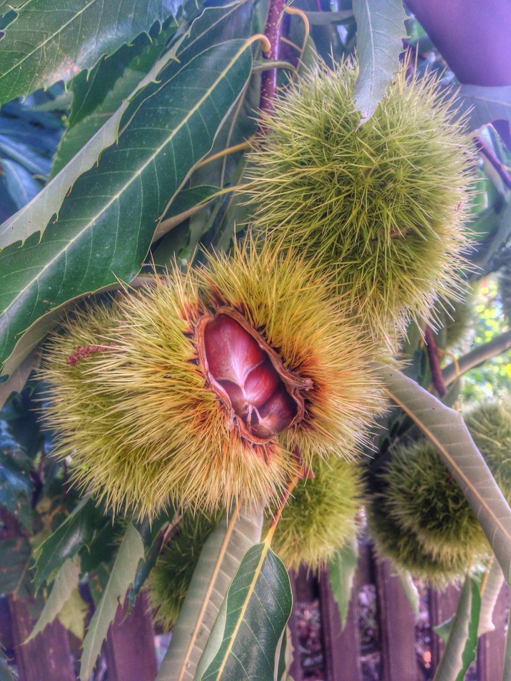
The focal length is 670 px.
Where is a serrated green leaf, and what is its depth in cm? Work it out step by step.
Position in the image: (107, 90)
Edge pixels: (51, 175), (174, 24)
Apparent size = √((174 − 51)² + (175 − 24)²) = 195 px
Actual size ≈ 6.1 cm
Depth = focal length × actual size ÷ apparent size = 670 × 6.1 ÷ 195 = 21.0 cm
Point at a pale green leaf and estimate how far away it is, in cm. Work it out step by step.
Position in the image: (343, 576)
Edge pixels: (340, 625), (347, 541)
Apparent size = √((347 − 340)² + (625 − 541)²) = 84 px
Actual size ≈ 3.8 cm
Depth = focal length × actual size ÷ apparent size = 670 × 3.8 ÷ 84 = 30.3 cm
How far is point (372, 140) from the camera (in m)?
0.19
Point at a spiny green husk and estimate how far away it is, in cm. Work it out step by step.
Position in the image: (170, 395)
Edge pixels: (58, 433), (355, 335)
Apparent size = √((355 − 58)² + (433 − 335)²) = 313 px
Actual size ≈ 8.9 cm
Depth = focal length × actual size ÷ apparent size = 670 × 8.9 ÷ 313 = 19.1 cm
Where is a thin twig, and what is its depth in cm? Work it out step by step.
Position in the image: (434, 362)
Edge pixels: (426, 326), (442, 396)
Apparent size = √((442 − 426)² + (396 − 326)²) = 72 px
Actual size ≈ 3.0 cm
Depth = focal length × actual size ÷ apparent size = 670 × 3.0 ÷ 72 = 27.9 cm
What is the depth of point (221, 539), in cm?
22.4
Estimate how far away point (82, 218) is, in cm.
19.5
